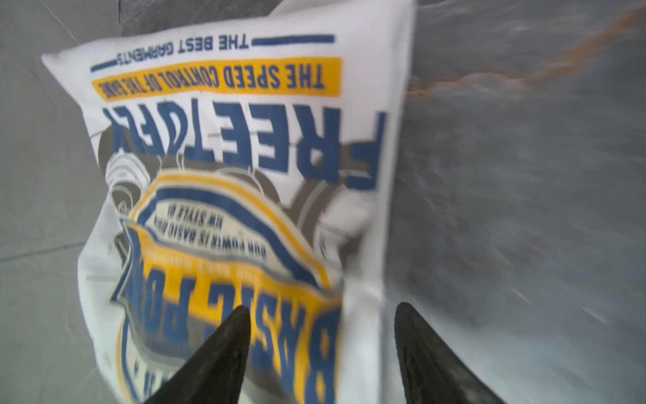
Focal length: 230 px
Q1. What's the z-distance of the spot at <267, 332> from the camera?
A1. 4.0 inches.

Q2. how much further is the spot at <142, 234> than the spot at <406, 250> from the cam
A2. 1.1 inches.

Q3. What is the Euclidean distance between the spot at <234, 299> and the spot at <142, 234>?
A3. 2.9 inches.

